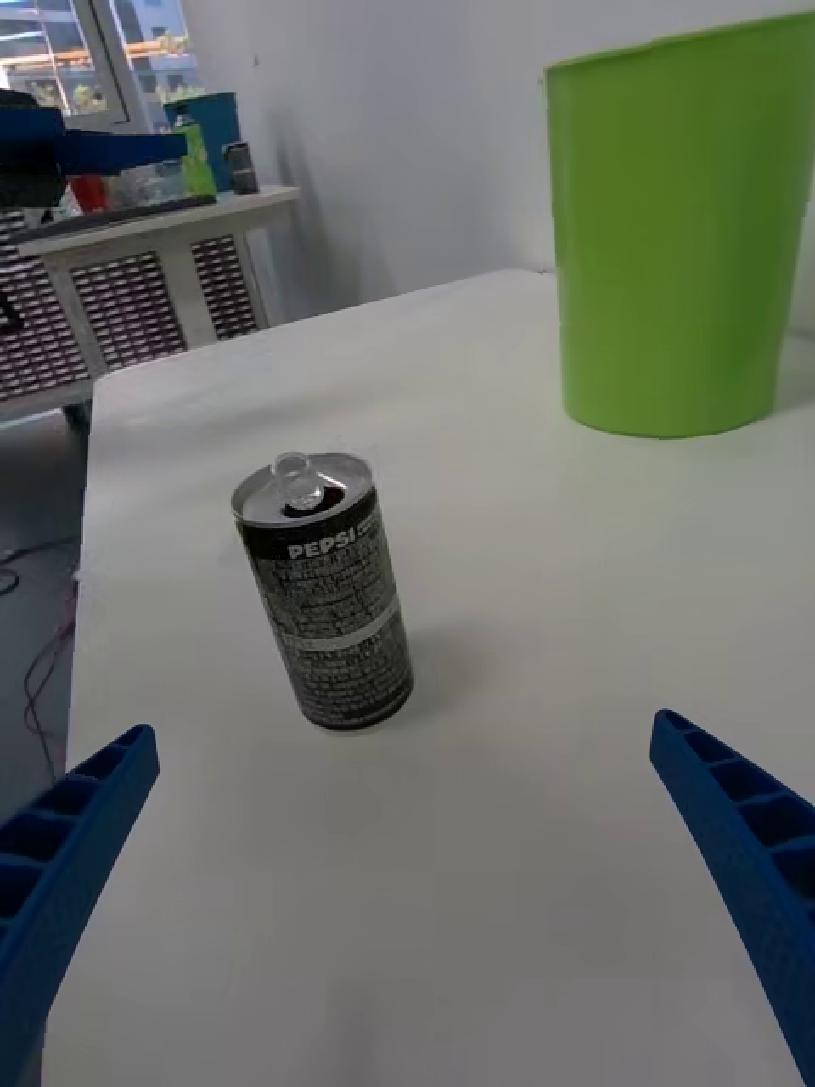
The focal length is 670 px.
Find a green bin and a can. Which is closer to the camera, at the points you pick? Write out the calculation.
Green bin: pixel (681, 238), depth ~ 38.0 cm
Can: pixel (326, 591), depth ~ 23.4 cm
Compare the depths: 23.4 < 38.0
Answer: can
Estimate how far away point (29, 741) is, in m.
1.43
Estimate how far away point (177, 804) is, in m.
0.26
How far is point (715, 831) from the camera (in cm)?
11.3
